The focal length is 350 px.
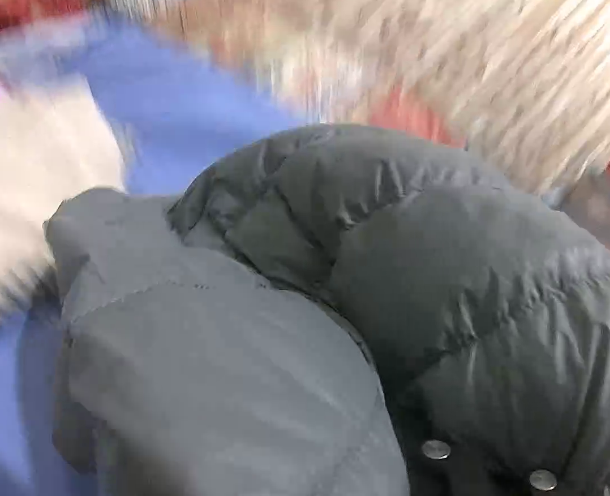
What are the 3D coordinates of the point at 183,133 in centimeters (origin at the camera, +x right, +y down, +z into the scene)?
(-15.6, -14.7, 40.7)

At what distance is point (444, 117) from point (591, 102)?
2.285 ft

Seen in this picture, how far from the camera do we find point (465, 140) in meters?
1.221

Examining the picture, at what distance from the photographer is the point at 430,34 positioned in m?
0.962

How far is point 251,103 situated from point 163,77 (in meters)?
0.129

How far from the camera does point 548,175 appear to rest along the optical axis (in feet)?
4.184

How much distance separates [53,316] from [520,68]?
1.435 metres

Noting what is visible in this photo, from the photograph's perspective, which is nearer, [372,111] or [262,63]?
[262,63]

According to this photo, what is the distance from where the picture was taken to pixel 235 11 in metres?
0.477

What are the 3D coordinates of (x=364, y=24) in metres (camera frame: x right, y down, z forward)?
(0.161, -0.731, 0.947)

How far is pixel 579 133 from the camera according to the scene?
3.653 ft

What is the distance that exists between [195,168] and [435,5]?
1016 mm

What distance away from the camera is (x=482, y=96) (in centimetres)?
109.4

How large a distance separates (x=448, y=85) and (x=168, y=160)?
1.068 metres

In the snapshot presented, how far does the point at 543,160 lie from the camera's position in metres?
1.235

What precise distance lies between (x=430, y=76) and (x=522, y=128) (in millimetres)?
458

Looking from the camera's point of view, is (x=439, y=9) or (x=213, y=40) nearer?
(x=213, y=40)

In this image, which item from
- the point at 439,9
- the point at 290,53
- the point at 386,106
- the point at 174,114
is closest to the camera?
the point at 174,114

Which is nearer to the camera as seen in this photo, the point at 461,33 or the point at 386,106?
the point at 386,106

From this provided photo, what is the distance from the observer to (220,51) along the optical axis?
441mm

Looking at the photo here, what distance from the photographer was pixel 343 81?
55.0 cm

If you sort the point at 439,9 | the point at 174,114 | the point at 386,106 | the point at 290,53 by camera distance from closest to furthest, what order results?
the point at 174,114
the point at 290,53
the point at 386,106
the point at 439,9

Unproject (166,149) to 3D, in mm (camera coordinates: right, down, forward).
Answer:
(-174, -126, 398)
